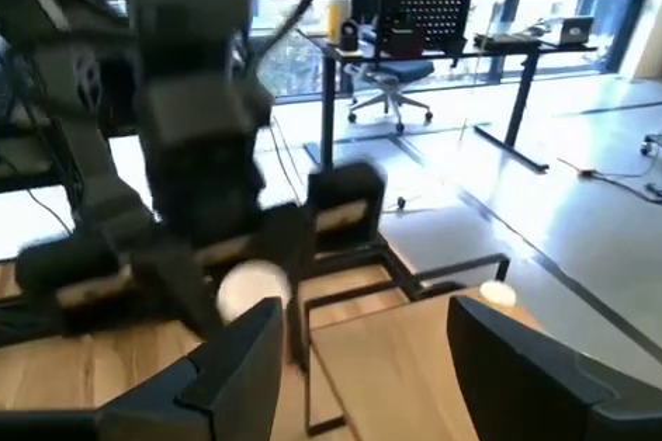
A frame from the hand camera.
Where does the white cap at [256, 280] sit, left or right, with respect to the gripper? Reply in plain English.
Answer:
Relative to the end effector, the white cap at [256, 280] falls on the left.
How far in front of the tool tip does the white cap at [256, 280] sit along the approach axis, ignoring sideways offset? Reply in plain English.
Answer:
Along the tool axis, the white cap at [256, 280] sits beyond the tool tip by 97 millimeters.
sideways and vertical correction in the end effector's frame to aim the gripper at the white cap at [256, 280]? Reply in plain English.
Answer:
The sideways and vertical offset from the gripper's axis to the white cap at [256, 280] is 45 millimeters left and 39 millimeters down.
